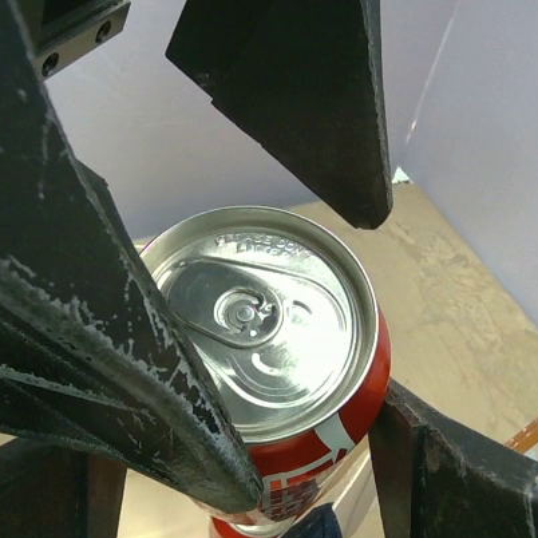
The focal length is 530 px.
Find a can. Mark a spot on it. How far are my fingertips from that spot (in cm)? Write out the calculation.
Where the fingertips would meet: pixel (251, 384), depth ≈ 15.0 cm
Can: pixel (275, 300), depth ≈ 10.9 cm
Forward = object depth - fingertip depth = 10.9 - 15.0 = -4.1 cm
Right of the fingertips ≈ 0.5 cm
Down from the fingertips ≈ -2.2 cm
Distance = √(forward² + right² + down²) = √((-4.1)² + 0.5² + (-2.2)²) = 4.7 cm
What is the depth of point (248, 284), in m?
0.111
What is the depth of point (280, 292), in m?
0.111
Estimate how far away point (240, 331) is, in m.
0.107
